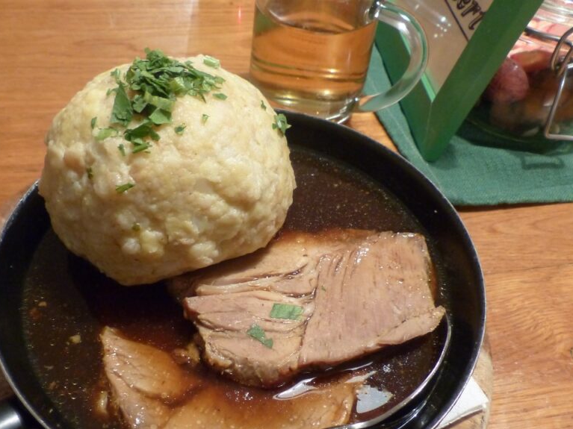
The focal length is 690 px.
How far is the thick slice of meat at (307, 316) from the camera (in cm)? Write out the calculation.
Endpoints: (198, 335), (431, 260)
Physical size ≈ 11.7 cm
Apparent size = √((431 − 198)² + (335 − 260)²) = 245 px
Depth = focal length × physical size / apparent size = 690 × 11.7 / 245 = 33.0 cm
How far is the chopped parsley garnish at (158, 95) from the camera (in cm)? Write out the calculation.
Endpoints: (97, 139), (203, 70)
Physical size ≈ 5.4 cm
Apparent size = √((203 − 97)² + (139 − 70)²) = 126 px
Depth = focal length × physical size / apparent size = 690 × 5.4 / 126 = 29.6 cm
